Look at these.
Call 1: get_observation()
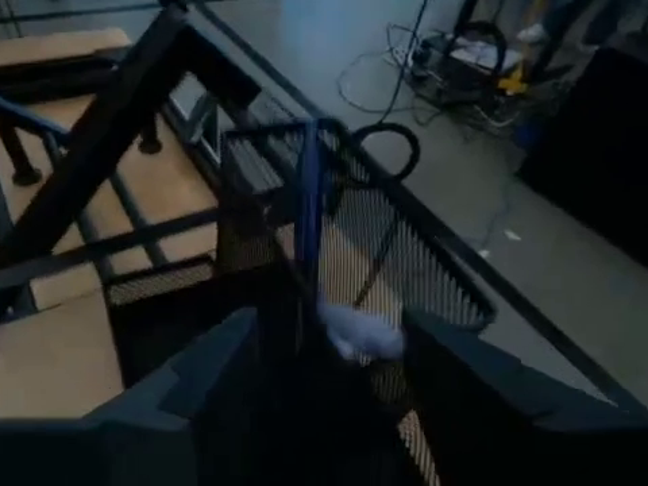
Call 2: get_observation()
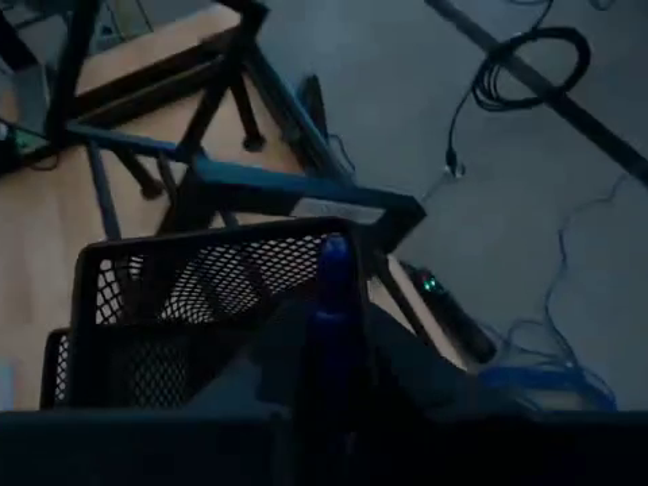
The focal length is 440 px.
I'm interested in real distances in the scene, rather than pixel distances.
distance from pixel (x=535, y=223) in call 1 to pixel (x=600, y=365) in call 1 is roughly 0.57 m
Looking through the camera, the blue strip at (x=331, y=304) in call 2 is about 0.10 m away.
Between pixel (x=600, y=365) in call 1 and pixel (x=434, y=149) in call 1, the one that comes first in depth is pixel (x=600, y=365) in call 1.
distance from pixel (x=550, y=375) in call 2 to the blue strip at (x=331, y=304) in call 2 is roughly 1.11 m
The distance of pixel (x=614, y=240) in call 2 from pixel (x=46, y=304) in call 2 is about 1.29 m.
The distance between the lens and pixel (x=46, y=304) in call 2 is 0.47 m.
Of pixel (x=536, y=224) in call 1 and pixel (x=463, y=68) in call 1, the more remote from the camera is pixel (x=463, y=68) in call 1.
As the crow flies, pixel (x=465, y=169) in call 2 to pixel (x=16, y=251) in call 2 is 1.18 m.
